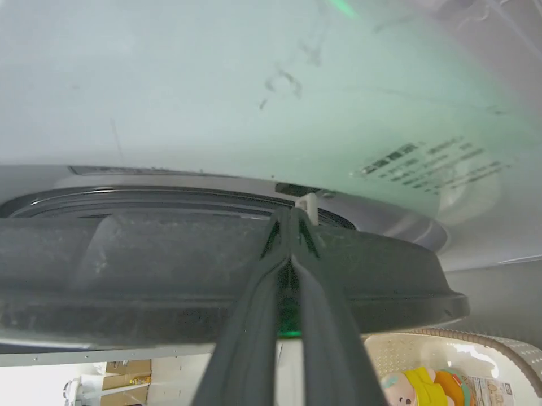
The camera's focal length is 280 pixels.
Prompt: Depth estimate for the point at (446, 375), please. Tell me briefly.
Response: Roughly 45.8 cm from the viewpoint.

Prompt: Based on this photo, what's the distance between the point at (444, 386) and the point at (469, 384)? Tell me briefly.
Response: Approximately 5.1 cm.

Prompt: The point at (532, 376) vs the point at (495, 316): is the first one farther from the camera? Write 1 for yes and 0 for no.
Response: 0

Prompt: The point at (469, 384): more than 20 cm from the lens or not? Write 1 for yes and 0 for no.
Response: 1

